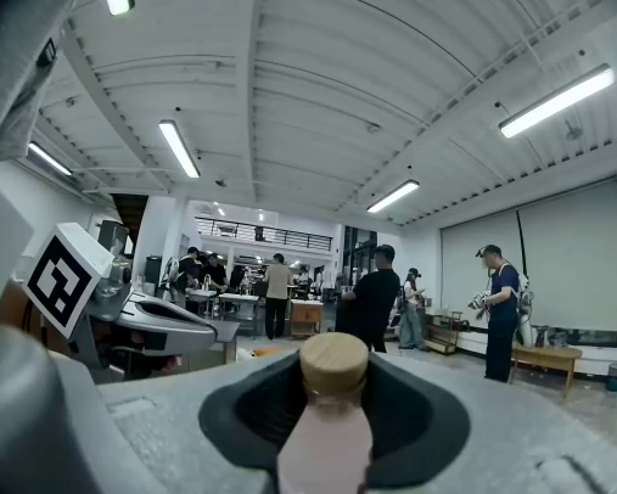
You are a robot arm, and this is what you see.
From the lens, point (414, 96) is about 1.31 meters away.
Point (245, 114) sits 1.67 meters from the camera.
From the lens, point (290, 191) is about 3.68 meters away.
